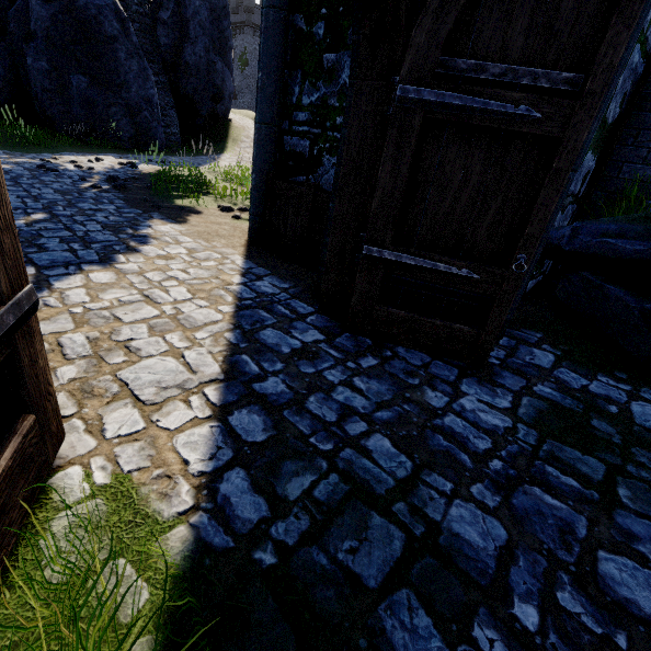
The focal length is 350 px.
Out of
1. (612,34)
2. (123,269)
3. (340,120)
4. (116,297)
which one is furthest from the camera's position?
(340,120)

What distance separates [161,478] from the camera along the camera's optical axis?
5.91ft

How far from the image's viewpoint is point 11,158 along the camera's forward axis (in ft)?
31.5

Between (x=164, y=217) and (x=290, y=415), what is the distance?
567cm

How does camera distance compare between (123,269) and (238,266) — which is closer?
(123,269)

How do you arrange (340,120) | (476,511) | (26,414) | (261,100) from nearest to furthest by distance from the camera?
(26,414)
(476,511)
(340,120)
(261,100)

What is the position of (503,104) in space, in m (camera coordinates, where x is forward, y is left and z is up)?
(2.47, -1.24, 1.54)

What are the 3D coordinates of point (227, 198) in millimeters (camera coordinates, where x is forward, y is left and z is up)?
(9363, 2632, 3376)

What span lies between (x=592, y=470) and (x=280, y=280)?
3.64 meters

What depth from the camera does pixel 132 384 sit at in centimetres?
239

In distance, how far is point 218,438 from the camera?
6.86ft

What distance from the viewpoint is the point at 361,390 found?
2.75 meters

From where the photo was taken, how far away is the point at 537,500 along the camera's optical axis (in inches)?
81.7

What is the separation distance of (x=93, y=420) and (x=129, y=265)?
2.72 m

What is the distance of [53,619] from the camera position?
4.07ft

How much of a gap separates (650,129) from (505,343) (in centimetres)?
338

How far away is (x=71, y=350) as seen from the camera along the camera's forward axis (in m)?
2.61

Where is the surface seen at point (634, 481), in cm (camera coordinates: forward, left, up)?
(224, -196, -99)

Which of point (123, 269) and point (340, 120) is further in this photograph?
point (340, 120)

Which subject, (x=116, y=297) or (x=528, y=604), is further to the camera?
(x=116, y=297)

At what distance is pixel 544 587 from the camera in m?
1.63

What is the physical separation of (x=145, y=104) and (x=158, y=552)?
2144 cm

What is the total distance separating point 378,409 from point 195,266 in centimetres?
318
